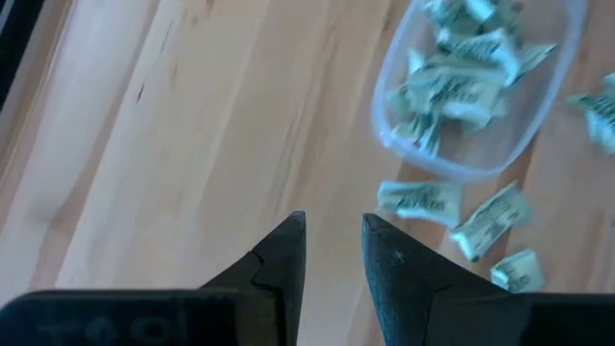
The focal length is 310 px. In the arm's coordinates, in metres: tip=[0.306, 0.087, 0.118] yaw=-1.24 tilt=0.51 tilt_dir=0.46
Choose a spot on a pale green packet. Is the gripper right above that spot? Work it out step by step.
Pale green packet: at (419, 200)
Spot straight below the gripper: (337, 227)
Error right in the image ~ 0.059 m
Error up in the image ~ 0.018 m
Image right, in the arm's axes = (cos(yaw), sin(yaw)) = (cos(-1.24), sin(-1.24)) = (0.325, -0.946)
Image up, in the arm's axes = (-sin(yaw), cos(yaw)) = (0.946, 0.325)
Move = error right * image right + error up * image up = 0.059 * (0.325, -0.946) + 0.018 * (0.946, 0.325) = (0.036, -0.050) m
Target = tip + move = (0.306, 0.087) + (0.036, -0.050) = (0.342, 0.037) m
Length of the move = sqrt(0.036**2 + (-0.050)**2) = 0.062 m
Lined up (within 0.02 m)? 0.062 >= 0.02, so no
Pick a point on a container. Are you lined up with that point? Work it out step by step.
Container: at (475, 157)
Spot straight below the gripper: (337, 227)
Error right in the image ~ 0.102 m
Error up in the image ~ 0.050 m
Image right, in the arm's axes = (cos(yaw), sin(yaw)) = (cos(-1.24), sin(-1.24)) = (0.325, -0.946)
Image up, in the arm's axes = (-sin(yaw), cos(yaw)) = (0.946, 0.325)
Move = error right * image right + error up * image up = 0.102 * (0.325, -0.946) + 0.050 * (0.946, 0.325) = (0.080, -0.080) m
Target = tip + move = (0.306, 0.087) + (0.080, -0.080) = (0.386, 0.007) m
Length of the move = sqrt(0.080**2 + (-0.080)**2) = 0.113 m
Lined up (within 0.02 m)? 0.113 >= 0.02, so no
